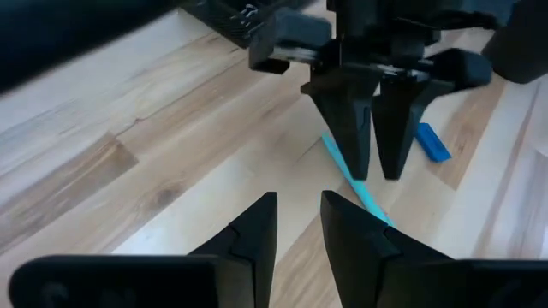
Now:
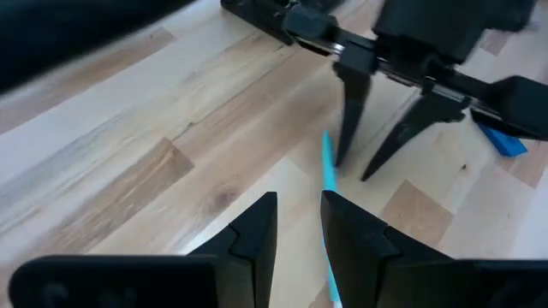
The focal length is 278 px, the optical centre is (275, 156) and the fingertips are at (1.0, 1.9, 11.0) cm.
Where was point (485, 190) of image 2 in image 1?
[416, 191]
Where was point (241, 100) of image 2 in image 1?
[193, 98]
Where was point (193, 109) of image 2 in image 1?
[141, 104]
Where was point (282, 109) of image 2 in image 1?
[233, 108]
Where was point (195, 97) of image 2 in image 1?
[145, 92]
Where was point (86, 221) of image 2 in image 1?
[14, 215]
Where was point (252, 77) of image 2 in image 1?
[205, 76]
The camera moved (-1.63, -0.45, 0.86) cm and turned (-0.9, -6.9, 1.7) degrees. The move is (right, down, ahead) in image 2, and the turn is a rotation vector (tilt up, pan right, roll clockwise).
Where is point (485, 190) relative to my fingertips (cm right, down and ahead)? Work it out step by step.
Same point in image 1: (416, 191)
Lens distortion: small, but the parallax is too slight for a reliable depth
Depth ≈ 23.8 cm
Right of the camera ≈ 18.2 cm
Down from the camera ≈ 2.9 cm
From the fingertips = (right, down, depth) - fingertips = (18.2, 2.9, 23.8) - (1.0, 1.9, 11.0) = (17.2, 1.0, 12.8) cm
If I closed now, would that point be between the fingertips? no
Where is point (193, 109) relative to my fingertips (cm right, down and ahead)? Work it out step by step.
Same point in image 1: (141, 104)
Lens distortion: small
Corrected for the turn = (141, 104) rotated by (0.9, 6.9, -1.7) degrees = (178, 105)
Disparity in x = 178 - 193 = -15 px
Pixels from centre = 178 - 275 = -97 px
Depth = (focal length * move right - pixels from centre * move ahead) / disparity = (278 * (-1.63) - (-97) * 0.86) / (-15) = (-453.14 - (-83.42)) / (-15) = -369.72 / (-15) = 24.6 cm
Right of the camera ≈ -7.4 cm
Down from the camera ≈ -4.3 cm
From the fingertips = (right, down, depth) - fingertips = (-7.4, -4.3, 24.6) - (1.0, 1.9, 11.0) = (-8.4, -6.2, 13.6) cm
If I closed now, would that point be between the fingertips? no
